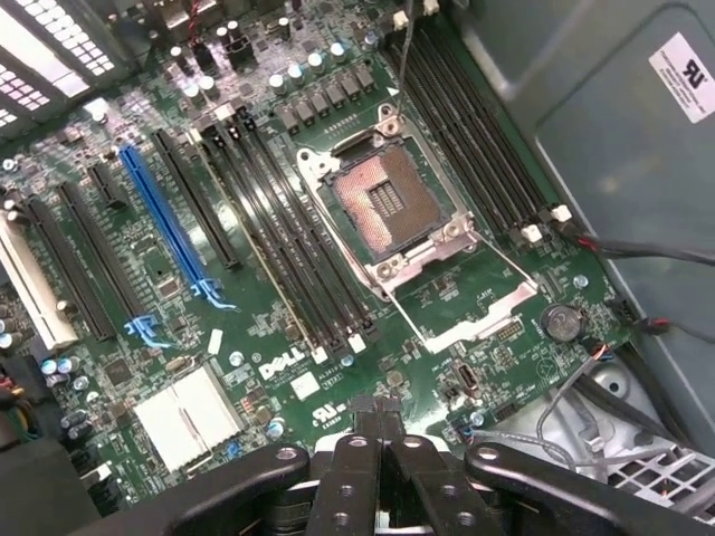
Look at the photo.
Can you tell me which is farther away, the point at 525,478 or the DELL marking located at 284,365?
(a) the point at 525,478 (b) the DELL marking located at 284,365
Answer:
(b) the DELL marking located at 284,365
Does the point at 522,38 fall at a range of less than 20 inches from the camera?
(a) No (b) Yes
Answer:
(b) Yes
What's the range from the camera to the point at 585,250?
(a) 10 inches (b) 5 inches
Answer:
(a) 10 inches
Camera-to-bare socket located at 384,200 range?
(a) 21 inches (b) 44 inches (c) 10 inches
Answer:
(c) 10 inches
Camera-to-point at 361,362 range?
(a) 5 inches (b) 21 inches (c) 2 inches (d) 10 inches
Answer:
(d) 10 inches
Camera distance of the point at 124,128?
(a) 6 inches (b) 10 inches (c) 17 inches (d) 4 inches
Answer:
(b) 10 inches
